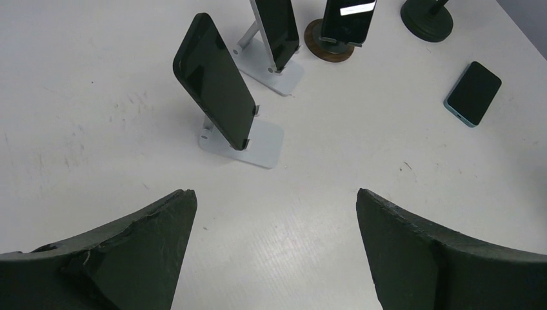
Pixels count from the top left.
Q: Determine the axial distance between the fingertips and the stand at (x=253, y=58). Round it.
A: 31 cm
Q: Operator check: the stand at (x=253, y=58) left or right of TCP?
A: Left
